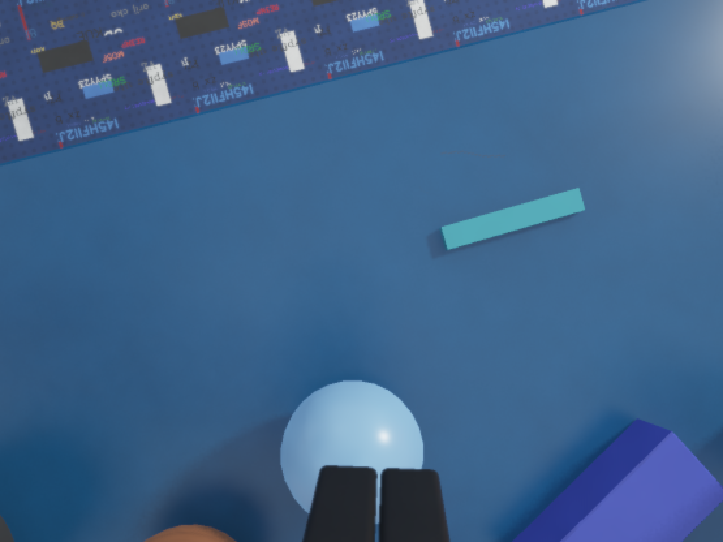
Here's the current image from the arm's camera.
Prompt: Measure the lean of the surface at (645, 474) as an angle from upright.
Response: 90 degrees

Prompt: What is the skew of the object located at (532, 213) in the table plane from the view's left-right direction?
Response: 16 degrees

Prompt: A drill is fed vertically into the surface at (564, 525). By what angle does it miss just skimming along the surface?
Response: 0 degrees

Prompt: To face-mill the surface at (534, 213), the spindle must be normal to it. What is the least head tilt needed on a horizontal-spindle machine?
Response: 90 degrees

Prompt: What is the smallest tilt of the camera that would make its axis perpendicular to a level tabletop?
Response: 5 degrees

